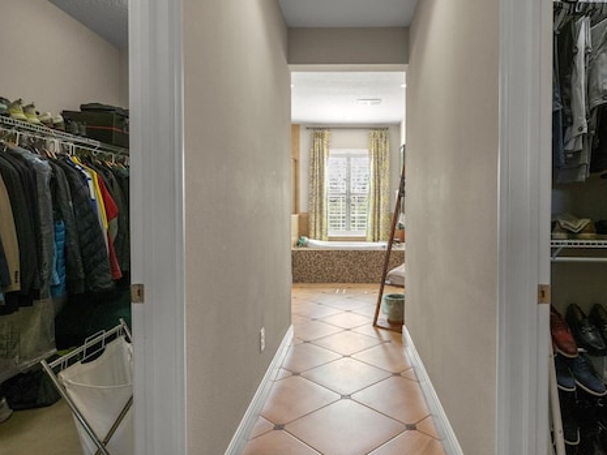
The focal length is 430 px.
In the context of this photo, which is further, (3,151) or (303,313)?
(303,313)

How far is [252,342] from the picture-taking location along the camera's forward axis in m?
2.26

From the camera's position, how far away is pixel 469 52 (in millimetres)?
1604

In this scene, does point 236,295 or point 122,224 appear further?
point 122,224

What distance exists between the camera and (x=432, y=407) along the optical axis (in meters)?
2.27

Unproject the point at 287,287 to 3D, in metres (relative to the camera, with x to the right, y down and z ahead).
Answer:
(-0.11, 0.48, 3.46)

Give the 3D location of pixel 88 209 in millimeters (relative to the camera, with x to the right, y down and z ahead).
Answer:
(-1139, -101, 2411)

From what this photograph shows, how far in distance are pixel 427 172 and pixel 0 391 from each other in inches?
110

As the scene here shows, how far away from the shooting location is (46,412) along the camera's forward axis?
2568 millimetres

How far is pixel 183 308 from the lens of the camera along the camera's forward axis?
1.36 metres

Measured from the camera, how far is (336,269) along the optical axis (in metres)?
6.16

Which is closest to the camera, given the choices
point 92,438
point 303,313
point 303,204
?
point 92,438

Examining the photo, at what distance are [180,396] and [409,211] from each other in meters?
2.42

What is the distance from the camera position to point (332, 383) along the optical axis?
8.98 feet

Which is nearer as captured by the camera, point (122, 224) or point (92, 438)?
point (92, 438)

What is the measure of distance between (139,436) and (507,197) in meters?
1.32

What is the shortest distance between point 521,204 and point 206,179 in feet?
3.48

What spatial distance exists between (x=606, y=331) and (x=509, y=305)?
93 centimetres

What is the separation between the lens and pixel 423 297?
8.78ft

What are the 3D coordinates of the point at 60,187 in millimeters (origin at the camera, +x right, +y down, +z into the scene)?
(-1215, -208, 2293)

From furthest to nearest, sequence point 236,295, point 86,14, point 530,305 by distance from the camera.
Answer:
point 86,14, point 236,295, point 530,305

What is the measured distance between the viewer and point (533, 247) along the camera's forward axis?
1.20 m

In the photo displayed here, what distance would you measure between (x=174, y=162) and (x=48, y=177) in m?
1.26
